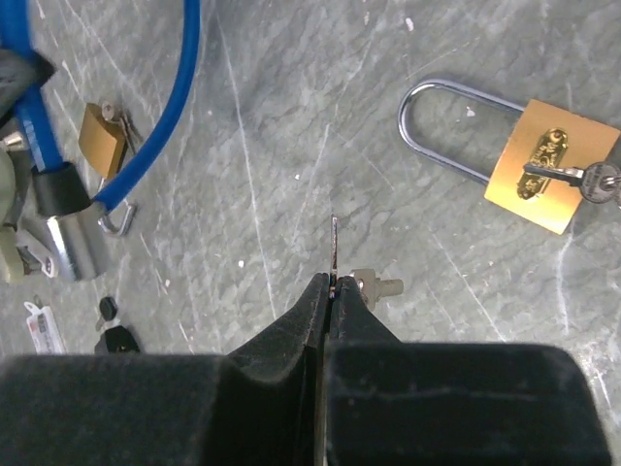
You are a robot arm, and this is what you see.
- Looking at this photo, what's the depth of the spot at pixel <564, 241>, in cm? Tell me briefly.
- Roughly 21.3 cm from the viewpoint.
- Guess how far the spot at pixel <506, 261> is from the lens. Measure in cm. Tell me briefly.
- It's about 23.2 cm away.
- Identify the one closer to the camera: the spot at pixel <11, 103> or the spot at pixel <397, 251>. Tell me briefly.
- The spot at pixel <11, 103> is closer.
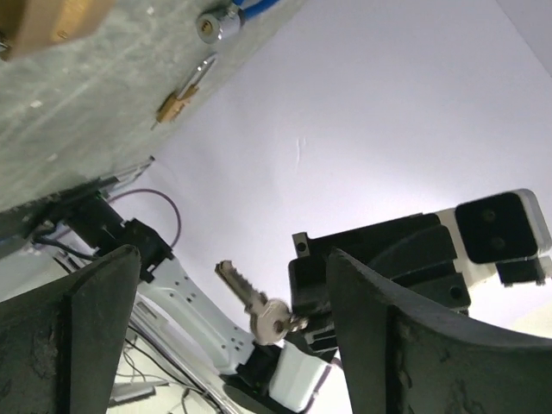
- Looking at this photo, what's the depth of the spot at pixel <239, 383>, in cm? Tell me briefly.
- Roughly 54.2 cm from the viewpoint.
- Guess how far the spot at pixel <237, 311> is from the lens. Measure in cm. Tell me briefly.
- It's about 87.8 cm away.
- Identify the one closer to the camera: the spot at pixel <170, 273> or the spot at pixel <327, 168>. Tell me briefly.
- The spot at pixel <170, 273> is closer.
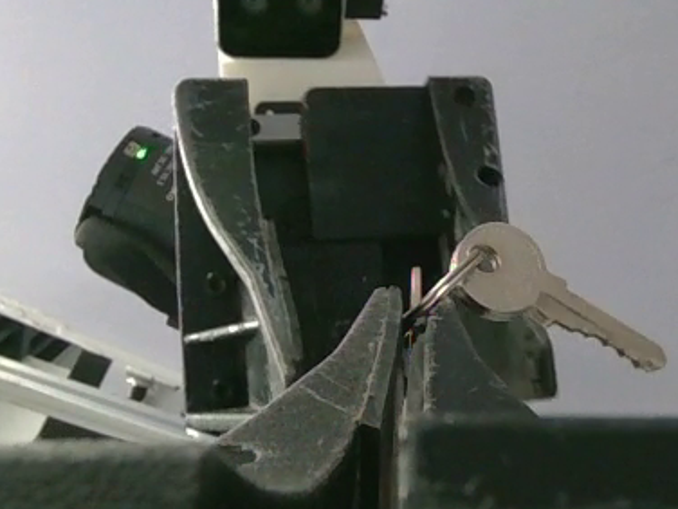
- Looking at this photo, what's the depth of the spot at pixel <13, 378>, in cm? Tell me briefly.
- Roughly 89.6 cm from the viewpoint.
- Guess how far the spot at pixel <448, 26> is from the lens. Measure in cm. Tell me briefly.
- It's about 65.1 cm away.
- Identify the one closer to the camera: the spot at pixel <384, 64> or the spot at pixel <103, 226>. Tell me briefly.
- The spot at pixel <103, 226> is closer.
